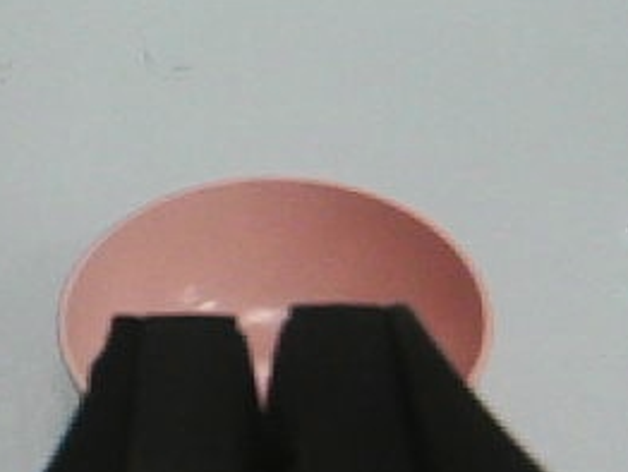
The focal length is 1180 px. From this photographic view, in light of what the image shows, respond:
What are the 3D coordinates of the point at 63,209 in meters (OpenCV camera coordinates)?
(-0.108, -0.011, 0.505)

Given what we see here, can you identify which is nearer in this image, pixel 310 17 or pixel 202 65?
pixel 202 65

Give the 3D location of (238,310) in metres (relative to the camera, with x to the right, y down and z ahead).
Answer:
(-0.027, 0.026, 0.420)

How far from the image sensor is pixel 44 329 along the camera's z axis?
44.7cm

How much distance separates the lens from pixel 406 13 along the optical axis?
2.166 ft

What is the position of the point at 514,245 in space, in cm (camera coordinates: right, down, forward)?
(8.2, 0.3, 49.5)

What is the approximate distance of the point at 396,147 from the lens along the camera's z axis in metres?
0.551

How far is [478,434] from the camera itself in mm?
93

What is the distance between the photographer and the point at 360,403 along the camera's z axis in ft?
0.320

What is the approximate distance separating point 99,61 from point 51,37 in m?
0.039

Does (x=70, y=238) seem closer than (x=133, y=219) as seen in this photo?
No

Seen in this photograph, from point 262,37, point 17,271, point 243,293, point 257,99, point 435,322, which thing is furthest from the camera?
point 262,37

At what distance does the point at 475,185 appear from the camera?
1.733ft

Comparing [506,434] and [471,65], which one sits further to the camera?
[471,65]

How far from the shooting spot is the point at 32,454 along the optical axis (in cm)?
40.0

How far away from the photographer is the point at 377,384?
100mm

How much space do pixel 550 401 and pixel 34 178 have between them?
0.792 ft

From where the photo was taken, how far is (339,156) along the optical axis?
54.3cm

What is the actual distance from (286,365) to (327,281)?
326 mm

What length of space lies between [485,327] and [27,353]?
17.3cm

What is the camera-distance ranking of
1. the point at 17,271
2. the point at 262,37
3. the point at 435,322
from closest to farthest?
1. the point at 435,322
2. the point at 17,271
3. the point at 262,37
